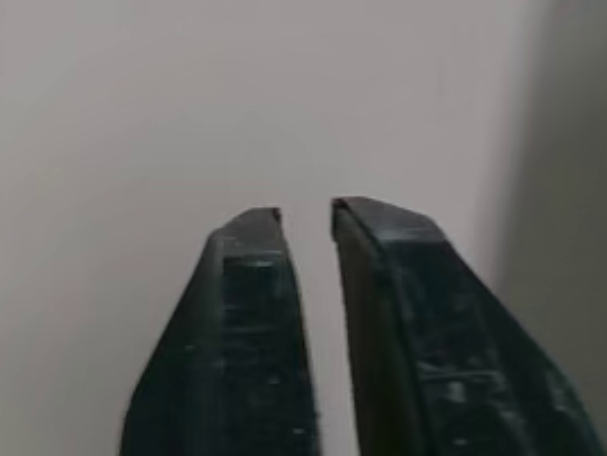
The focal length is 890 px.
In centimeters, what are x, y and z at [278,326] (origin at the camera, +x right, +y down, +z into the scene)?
(-0.2, 0.8, 7.4)

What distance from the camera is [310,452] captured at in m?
0.07

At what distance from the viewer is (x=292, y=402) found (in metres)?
0.07

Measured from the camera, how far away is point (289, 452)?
0.212 ft

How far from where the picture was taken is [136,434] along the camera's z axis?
0.07 metres

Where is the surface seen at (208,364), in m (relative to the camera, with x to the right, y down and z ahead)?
(-0.008, 0.011, 0.071)

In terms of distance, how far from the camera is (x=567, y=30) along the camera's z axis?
0.18 meters

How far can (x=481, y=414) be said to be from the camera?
0.224 feet

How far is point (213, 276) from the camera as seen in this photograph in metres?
0.08

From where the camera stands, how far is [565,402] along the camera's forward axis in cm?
7.0

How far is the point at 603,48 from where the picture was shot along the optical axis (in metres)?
0.17
